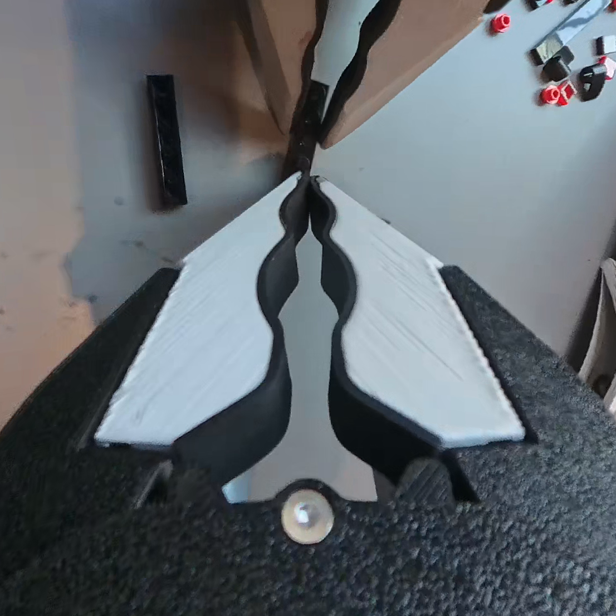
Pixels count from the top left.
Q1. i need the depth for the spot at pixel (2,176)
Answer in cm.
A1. The camera is 12.5 cm from the spot at pixel (2,176).

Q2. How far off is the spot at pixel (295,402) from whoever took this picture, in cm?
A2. Approximately 17.8 cm.

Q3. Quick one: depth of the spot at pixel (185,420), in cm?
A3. 7.0 cm.

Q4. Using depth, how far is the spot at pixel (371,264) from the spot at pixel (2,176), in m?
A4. 0.110 m

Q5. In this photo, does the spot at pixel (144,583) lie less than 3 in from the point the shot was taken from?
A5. Yes

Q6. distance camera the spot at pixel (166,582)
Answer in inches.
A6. I'd say 2.1 in.

